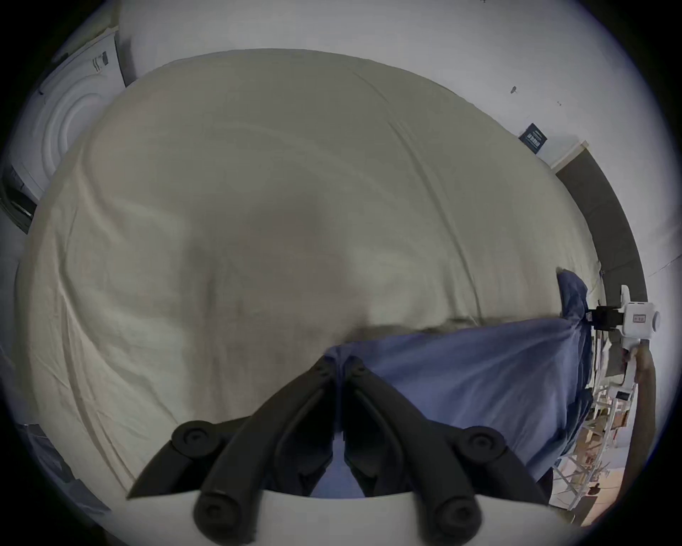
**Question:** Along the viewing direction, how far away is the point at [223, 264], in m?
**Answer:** Approx. 0.118 metres.

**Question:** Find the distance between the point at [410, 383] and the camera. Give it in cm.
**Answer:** Approx. 12.2 centimetres.

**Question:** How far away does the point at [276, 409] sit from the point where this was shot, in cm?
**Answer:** Approx. 6.1 centimetres.

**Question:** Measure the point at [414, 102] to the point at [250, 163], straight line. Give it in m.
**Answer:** Approx. 0.342 metres.

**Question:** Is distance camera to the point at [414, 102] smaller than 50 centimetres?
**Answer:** Yep.

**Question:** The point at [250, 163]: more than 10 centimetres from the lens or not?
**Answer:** Yep.

